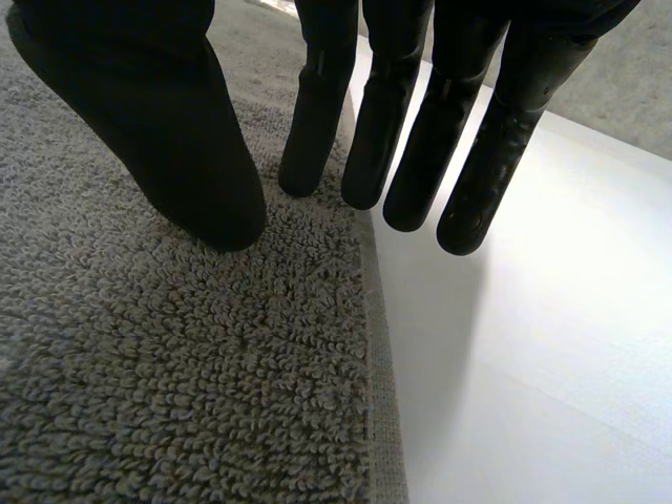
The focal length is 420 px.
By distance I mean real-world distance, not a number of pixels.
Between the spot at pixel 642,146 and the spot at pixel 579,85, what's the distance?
About 12 centimeters
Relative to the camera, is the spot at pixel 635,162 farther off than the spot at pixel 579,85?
No
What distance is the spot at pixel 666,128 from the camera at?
About 52 centimeters
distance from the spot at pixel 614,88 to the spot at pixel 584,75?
About 4 centimeters
